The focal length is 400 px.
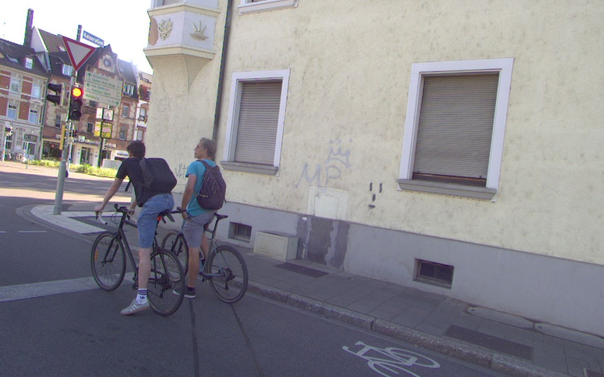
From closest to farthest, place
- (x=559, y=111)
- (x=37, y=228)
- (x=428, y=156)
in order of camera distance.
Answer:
(x=559, y=111), (x=428, y=156), (x=37, y=228)

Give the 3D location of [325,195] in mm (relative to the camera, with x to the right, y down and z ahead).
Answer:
(450, 118, 7582)

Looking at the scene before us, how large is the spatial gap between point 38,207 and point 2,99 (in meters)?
50.6

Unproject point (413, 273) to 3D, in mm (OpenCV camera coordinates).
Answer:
(1810, 1329, 6552)

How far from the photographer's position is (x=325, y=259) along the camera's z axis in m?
7.37

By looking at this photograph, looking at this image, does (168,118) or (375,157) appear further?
(168,118)

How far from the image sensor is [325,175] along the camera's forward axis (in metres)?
7.59

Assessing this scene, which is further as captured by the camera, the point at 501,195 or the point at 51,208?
the point at 51,208

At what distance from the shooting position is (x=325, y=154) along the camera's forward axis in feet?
25.0

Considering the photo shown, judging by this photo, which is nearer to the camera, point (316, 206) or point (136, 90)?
point (316, 206)

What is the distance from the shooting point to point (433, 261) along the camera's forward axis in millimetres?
6406

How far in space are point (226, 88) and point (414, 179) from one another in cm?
464

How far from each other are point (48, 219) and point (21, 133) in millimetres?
53214

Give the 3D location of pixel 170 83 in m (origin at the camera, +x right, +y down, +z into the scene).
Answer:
(-3.22, -2.47, 9.88)

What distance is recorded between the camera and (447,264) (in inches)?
248

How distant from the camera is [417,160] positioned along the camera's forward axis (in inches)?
270

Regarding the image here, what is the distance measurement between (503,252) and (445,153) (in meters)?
1.73

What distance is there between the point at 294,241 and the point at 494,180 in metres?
3.53

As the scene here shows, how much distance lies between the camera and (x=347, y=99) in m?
7.42

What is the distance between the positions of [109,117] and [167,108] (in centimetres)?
2701

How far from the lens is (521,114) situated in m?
5.96

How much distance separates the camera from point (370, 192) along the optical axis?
711cm

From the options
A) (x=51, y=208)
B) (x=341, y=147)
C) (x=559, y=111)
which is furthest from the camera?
(x=51, y=208)
